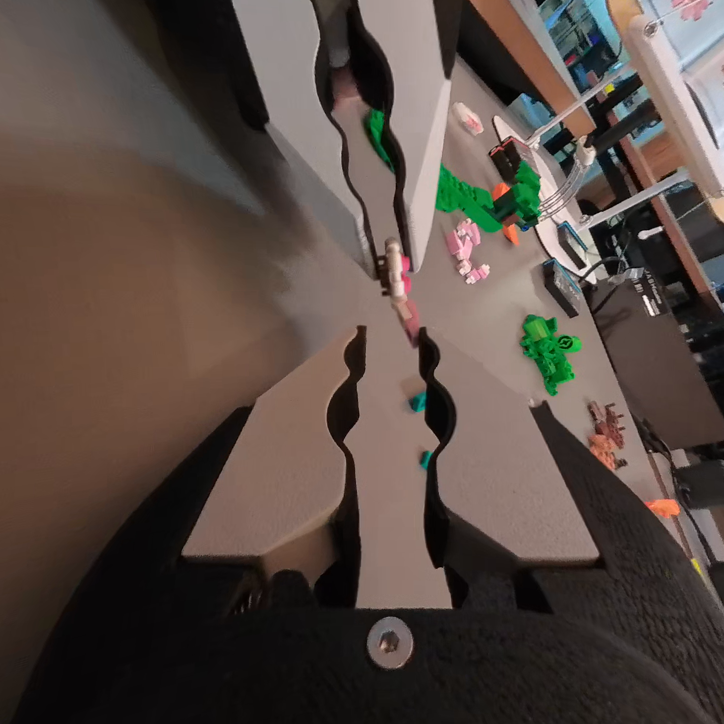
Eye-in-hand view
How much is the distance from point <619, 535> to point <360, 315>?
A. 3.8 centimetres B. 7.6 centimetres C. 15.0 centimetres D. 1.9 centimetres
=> C.
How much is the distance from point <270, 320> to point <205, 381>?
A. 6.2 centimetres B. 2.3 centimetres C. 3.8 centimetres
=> C.
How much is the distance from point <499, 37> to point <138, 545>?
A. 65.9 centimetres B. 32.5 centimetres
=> A.
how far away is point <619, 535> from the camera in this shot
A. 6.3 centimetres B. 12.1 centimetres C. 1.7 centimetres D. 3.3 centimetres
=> A.
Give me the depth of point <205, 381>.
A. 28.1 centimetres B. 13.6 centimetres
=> B.
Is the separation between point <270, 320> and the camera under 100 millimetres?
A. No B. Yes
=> A.
